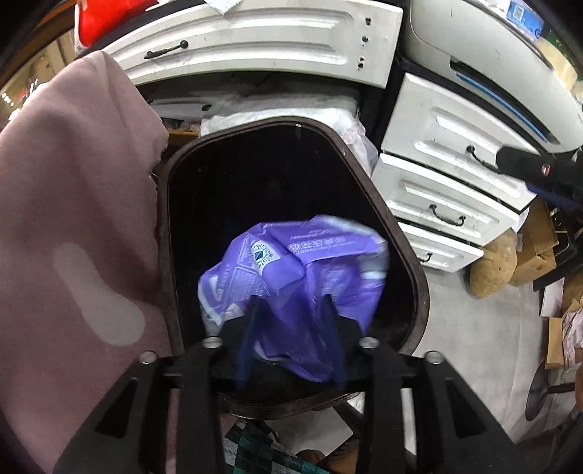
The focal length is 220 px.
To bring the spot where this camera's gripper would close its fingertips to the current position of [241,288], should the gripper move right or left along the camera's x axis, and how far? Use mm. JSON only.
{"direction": "left", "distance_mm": 32}

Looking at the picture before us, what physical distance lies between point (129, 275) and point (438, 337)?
2.780ft

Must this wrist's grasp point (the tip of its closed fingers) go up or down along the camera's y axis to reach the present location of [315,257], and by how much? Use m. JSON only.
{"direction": "up", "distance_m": 0.028}

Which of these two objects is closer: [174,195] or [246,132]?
[174,195]

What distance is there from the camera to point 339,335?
0.085m

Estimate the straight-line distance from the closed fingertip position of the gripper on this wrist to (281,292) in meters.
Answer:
0.013

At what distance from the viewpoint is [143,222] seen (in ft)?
0.510

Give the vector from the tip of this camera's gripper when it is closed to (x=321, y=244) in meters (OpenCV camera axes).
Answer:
(0.018, -0.035, 0.005)

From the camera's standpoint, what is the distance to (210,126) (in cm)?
42.1

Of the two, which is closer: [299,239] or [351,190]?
[299,239]

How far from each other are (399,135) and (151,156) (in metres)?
0.393

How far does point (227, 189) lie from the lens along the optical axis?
312 mm

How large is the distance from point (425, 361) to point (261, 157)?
29.3cm

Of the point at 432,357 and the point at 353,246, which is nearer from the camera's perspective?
the point at 432,357

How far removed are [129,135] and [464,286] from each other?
1.019 m

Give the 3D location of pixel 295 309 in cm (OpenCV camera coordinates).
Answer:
(0.2, 3.7, 12.3)

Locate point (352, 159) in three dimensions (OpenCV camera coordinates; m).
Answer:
(0.063, -0.090, 0.219)

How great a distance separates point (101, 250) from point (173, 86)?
0.703 m

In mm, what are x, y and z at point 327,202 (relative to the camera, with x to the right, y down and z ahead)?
(48, -57, 299)

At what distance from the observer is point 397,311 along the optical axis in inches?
7.33

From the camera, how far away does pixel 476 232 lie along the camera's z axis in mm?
454

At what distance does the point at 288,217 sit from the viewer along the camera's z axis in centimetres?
40.2

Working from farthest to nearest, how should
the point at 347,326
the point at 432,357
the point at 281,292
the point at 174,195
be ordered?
1. the point at 174,195
2. the point at 281,292
3. the point at 347,326
4. the point at 432,357

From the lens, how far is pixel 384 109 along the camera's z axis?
12.53 inches

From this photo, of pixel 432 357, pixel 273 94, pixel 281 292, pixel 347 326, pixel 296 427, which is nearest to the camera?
pixel 432 357

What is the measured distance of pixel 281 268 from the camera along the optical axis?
5.01 inches
